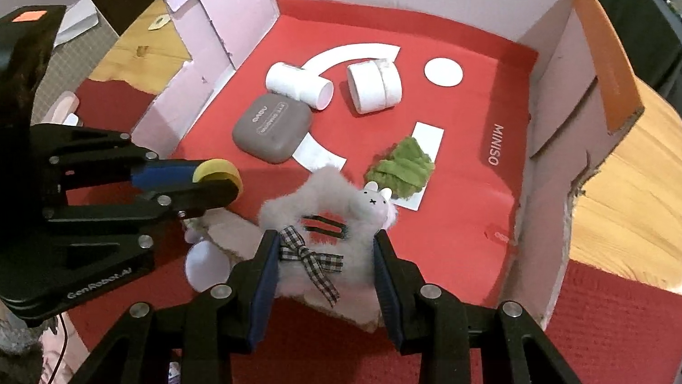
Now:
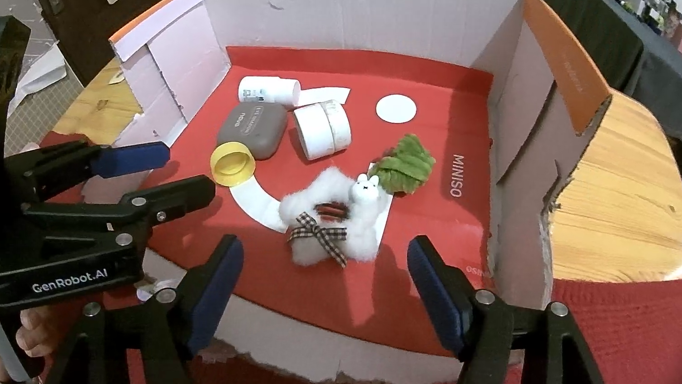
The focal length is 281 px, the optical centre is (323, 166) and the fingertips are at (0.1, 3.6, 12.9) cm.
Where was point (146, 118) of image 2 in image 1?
[195, 65]
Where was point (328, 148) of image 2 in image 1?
[379, 104]
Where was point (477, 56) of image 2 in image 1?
[525, 33]
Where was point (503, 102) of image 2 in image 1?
[544, 81]
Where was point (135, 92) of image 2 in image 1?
[185, 40]
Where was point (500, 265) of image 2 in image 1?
[524, 236]
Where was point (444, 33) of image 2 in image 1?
[494, 7]
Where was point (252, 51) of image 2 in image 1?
[302, 2]
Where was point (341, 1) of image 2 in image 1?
out of view
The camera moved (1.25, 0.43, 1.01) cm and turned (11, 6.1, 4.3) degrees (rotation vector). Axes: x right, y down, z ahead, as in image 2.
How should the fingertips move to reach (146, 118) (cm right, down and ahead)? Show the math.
In image 1: (195, 65)
Lens distortion: too large to triangulate
Estimated depth ≈ 20.0 cm
Right of the camera ≈ -14.9 cm
Down from the camera ≈ -4.0 cm
From the fingertips = (right, down, depth) − fingertips = (-14.9, -4.0, 20.0) − (0.1, 3.6, 12.9) = (-15.0, -7.6, 7.1) cm
Between the fingers? no
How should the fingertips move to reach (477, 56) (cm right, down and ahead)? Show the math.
In image 1: (525, 33)
Lens distortion: too large to triangulate
Estimated depth ≈ 18.4 cm
Right of the camera ≈ 12.1 cm
Down from the camera ≈ -8.6 cm
From the fingertips = (right, down, depth) − fingertips = (12.1, -8.6, 18.4) − (0.1, 3.6, 12.9) = (12.0, -12.2, 5.5) cm
Between the fingers? no
